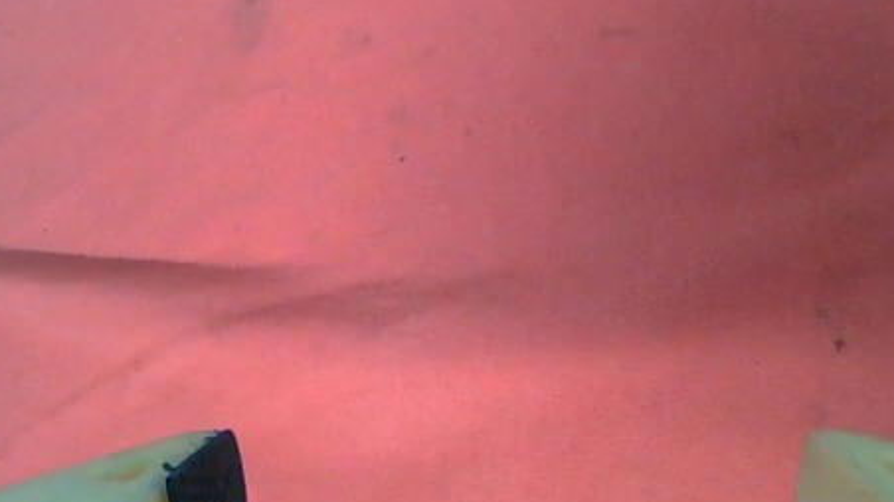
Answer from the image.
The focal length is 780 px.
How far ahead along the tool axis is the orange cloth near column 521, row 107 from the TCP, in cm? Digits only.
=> 11.3
